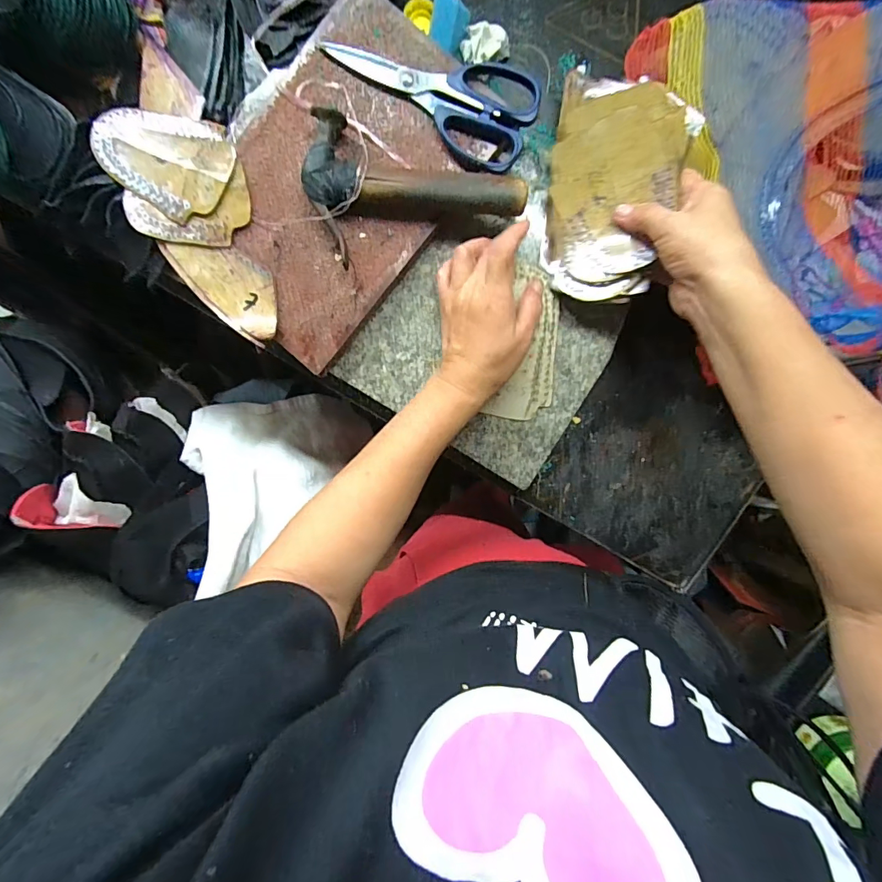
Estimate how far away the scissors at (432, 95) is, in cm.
36.8
